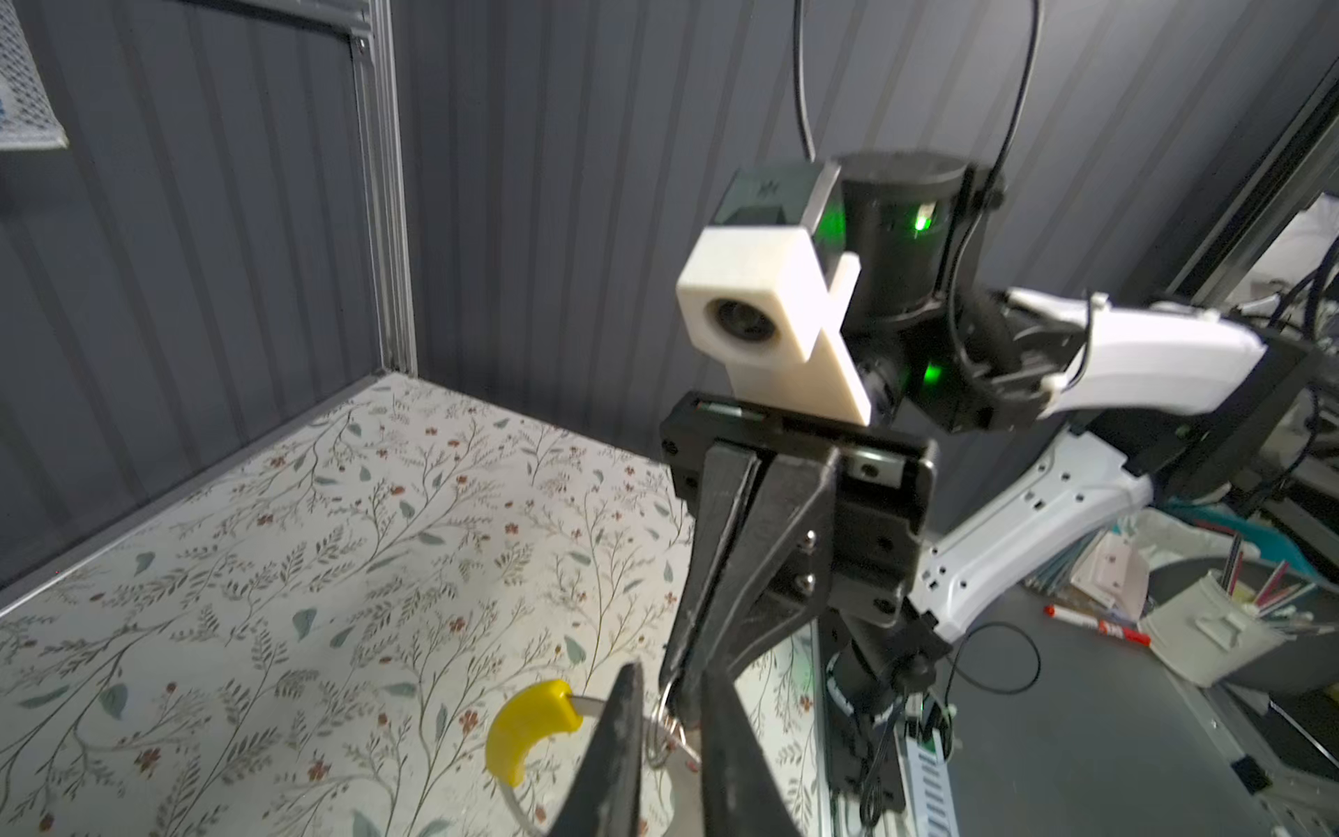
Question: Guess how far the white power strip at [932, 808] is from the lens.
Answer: Looks like 43.3 cm.

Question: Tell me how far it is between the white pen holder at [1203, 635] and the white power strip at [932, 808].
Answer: 50.3 cm or so.

